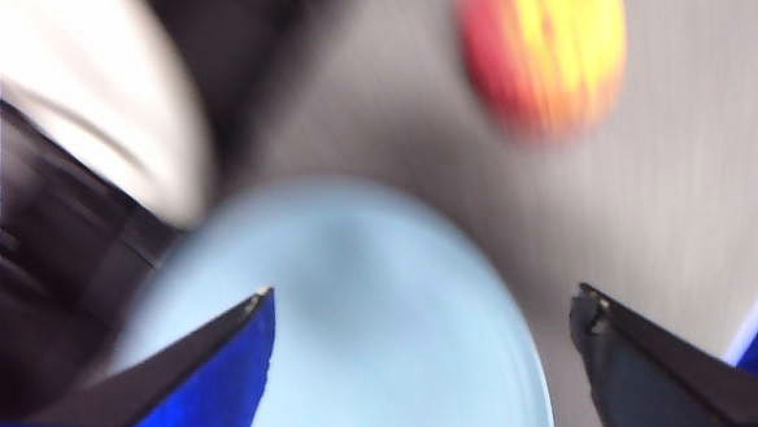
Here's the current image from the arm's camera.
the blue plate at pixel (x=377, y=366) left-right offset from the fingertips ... left: 2.2 cm
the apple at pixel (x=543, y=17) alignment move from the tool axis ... right: 4.6 cm, then up: 5.3 cm
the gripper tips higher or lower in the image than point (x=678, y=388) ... higher
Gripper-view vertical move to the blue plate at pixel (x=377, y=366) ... down
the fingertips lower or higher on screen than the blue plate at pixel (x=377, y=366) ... higher
